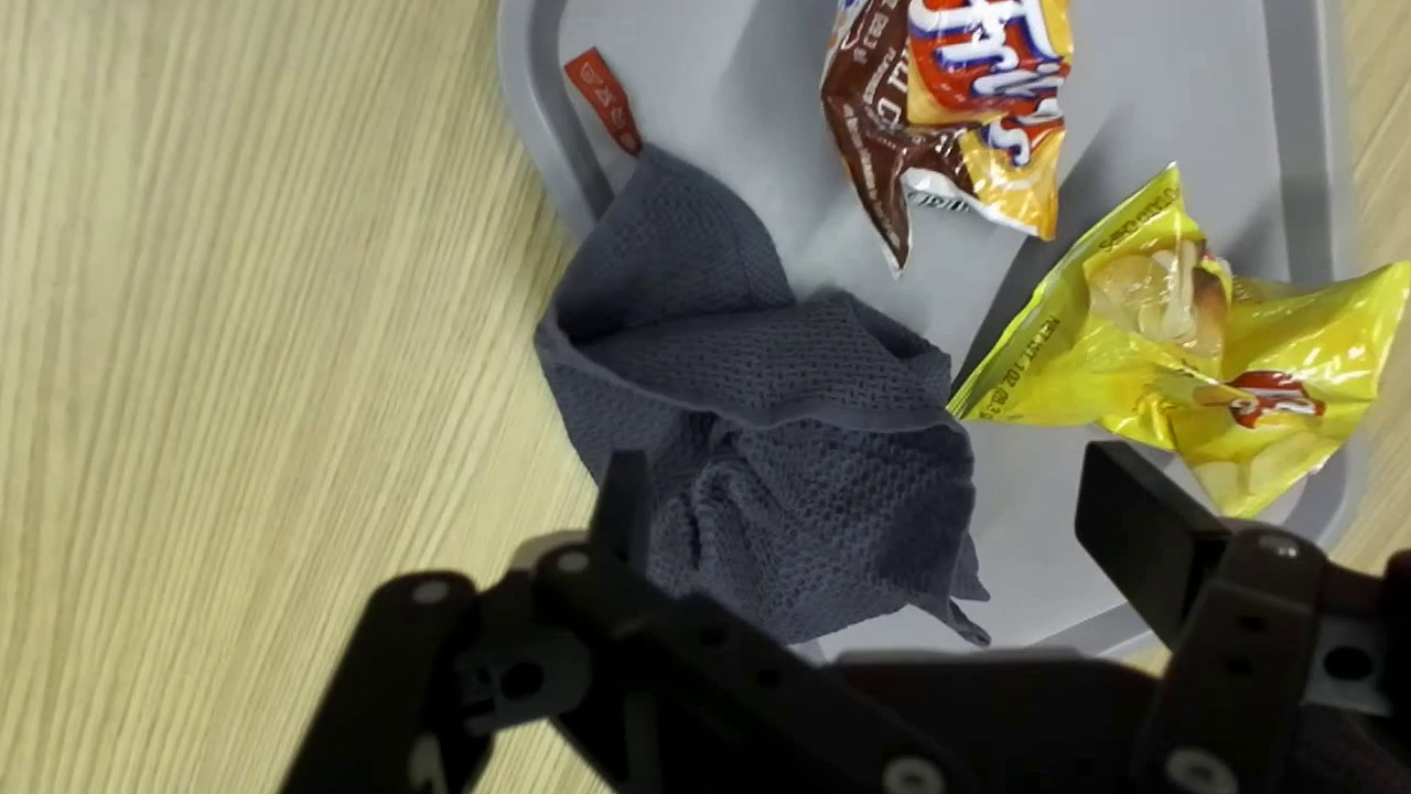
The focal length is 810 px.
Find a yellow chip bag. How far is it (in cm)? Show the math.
Location: (1217, 362)
Edge pixels: (1042, 282), (1362, 413)
Span in pixels = sqrt((1362 - 1042)^2 + (413 - 282)^2) = 346 px
Real span: about 14.3 cm
Distance = focal length * real span / span in pixels = 810 * 14.3 / 346 = 33.5 cm
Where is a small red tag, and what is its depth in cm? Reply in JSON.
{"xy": [590, 75], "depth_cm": 28.4}
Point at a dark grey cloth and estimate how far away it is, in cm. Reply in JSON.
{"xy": [776, 395], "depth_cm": 27.8}
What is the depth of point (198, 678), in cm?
35.6
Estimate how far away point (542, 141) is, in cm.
28.1
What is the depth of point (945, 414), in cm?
28.4
